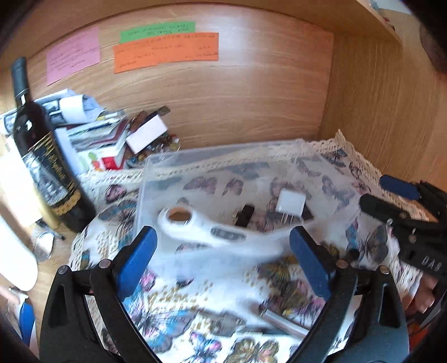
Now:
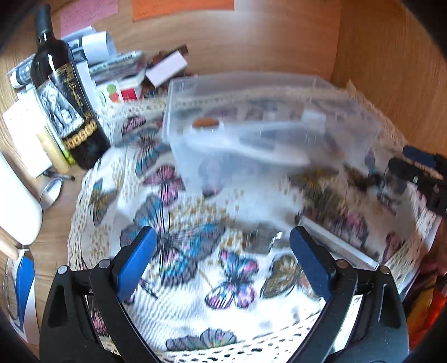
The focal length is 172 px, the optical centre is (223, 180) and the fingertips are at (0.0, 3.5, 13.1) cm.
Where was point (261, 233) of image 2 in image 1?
[225, 323]
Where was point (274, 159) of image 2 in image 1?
[245, 252]
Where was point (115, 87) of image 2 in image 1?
[95, 155]
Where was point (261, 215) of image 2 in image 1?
[228, 305]
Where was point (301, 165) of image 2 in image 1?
[272, 255]
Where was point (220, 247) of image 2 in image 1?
[190, 329]
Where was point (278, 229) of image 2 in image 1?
[241, 318]
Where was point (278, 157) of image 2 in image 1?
[249, 249]
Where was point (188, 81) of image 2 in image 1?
[165, 154]
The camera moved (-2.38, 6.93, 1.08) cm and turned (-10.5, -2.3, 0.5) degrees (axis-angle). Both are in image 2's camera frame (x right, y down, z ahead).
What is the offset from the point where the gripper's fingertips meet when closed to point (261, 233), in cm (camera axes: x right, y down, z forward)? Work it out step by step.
Same point in image 1: (225, 323)
Lens distortion: too large to triangulate
Estimated depth ~ 14.2 cm
Right of the camera ~ 3.3 cm
Down from the camera ~ 4.7 cm
Offset = (right, down, depth) - fingertips = (3.3, 4.7, 14.2) - (0.0, 3.5, 13.1) = (3.3, 1.2, 1.1) cm
Would closing now pinch that exact spot? maybe
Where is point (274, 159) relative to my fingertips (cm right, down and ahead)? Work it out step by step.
Same point in image 1: (245, 252)
Lens distortion: too large to triangulate
Estimated depth ~ 15.9 cm
Right of the camera ~ 4.9 cm
Down from the camera ~ -2.0 cm
Offset = (right, down, depth) - fingertips = (4.9, -2.0, 15.9) - (0.0, 3.5, 13.1) = (4.9, -5.5, 2.8) cm
Would closing now pinch that exact spot? no
